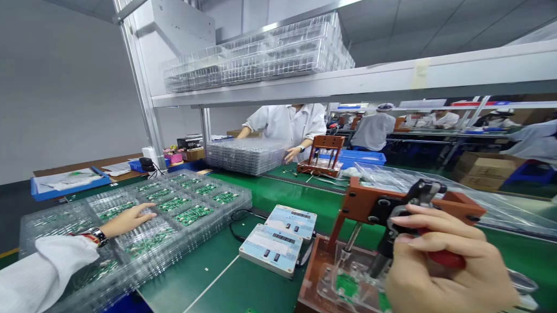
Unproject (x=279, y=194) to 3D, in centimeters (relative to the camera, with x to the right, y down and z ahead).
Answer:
(-0.9, 42.9, 146.2)

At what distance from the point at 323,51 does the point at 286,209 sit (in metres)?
0.506

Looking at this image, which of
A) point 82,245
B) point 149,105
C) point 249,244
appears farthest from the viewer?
point 149,105

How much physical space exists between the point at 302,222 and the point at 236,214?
188 mm

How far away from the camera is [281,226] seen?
464 mm

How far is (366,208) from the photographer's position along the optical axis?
294mm

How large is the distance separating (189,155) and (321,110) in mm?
967

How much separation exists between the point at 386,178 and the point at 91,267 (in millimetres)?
1179

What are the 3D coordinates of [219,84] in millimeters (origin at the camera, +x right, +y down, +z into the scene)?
(-164, -264, 455)

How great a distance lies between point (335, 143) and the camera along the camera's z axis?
99.6 centimetres

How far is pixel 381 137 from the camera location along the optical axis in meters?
4.072

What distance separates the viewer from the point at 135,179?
2.325ft

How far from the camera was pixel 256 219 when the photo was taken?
520 millimetres

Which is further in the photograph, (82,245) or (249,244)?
(249,244)

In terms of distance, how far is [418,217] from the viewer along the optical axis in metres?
0.192

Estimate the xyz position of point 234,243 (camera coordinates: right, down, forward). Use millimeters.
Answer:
(-113, 305, 414)

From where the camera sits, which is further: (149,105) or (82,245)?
(149,105)

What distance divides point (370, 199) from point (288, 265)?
242 millimetres

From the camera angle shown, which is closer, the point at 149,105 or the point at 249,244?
the point at 249,244

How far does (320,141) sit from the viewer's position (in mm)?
995

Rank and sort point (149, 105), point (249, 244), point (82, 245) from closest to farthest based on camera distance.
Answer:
point (82, 245), point (249, 244), point (149, 105)

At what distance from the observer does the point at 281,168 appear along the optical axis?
1074mm

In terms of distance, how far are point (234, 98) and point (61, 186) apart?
0.944 meters
